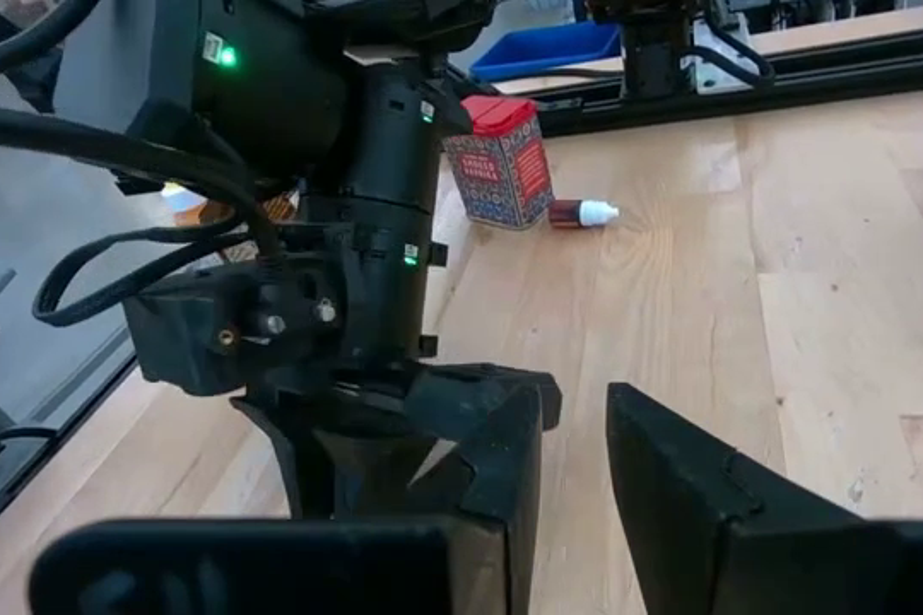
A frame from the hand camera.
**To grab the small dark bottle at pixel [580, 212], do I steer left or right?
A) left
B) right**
B

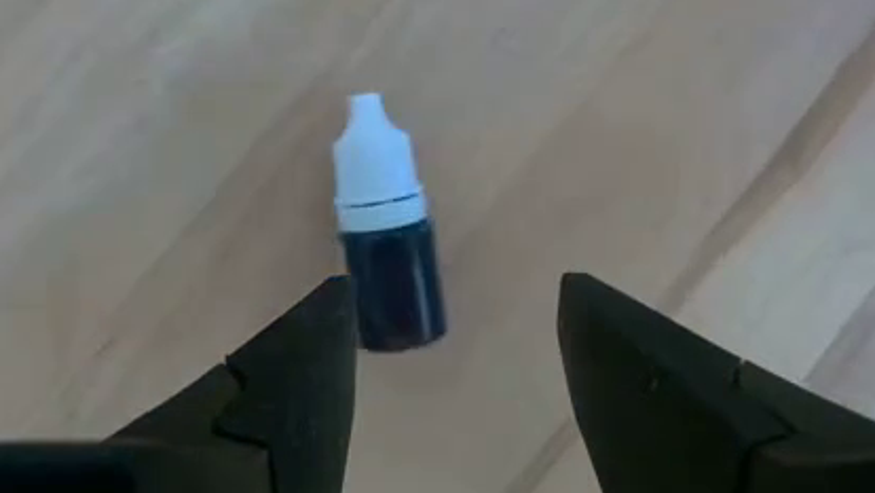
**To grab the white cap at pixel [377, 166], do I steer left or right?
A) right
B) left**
B

